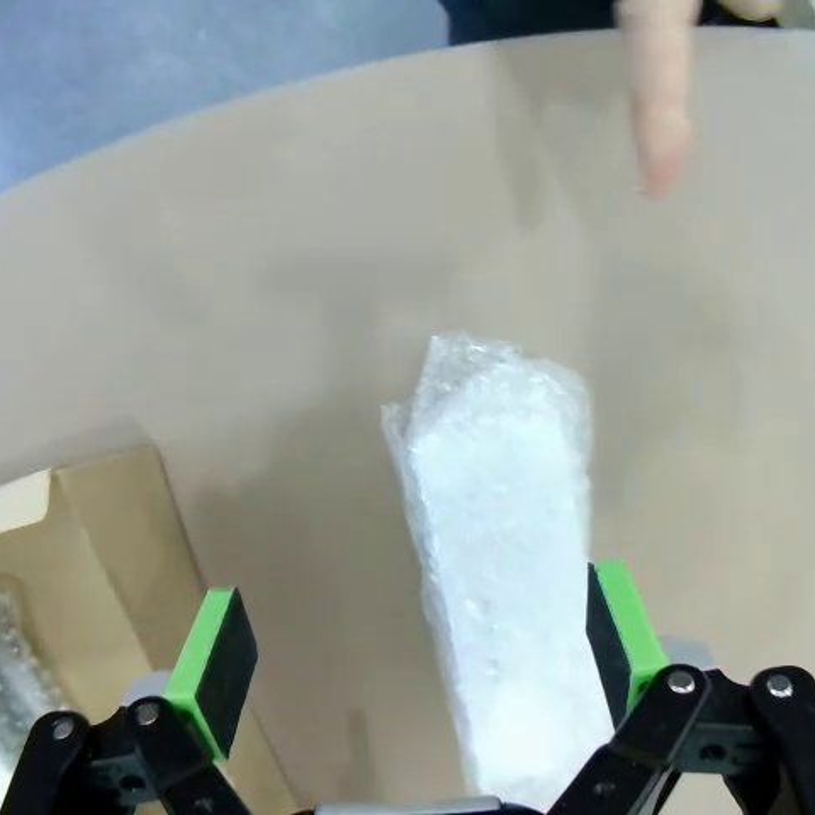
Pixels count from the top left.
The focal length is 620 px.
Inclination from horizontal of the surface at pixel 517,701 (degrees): 3°
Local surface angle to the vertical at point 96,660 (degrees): 89°
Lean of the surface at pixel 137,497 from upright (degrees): 1°
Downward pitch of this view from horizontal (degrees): 88°
